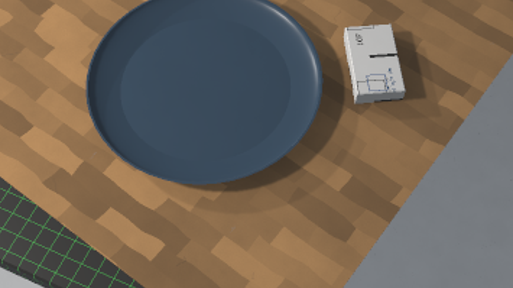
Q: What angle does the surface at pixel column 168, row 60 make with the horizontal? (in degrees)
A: roughly 0°
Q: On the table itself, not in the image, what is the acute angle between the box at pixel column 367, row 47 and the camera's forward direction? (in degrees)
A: roughly 4°
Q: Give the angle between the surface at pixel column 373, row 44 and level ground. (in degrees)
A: roughly 0°
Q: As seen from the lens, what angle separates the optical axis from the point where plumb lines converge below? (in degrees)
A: roughly 30°
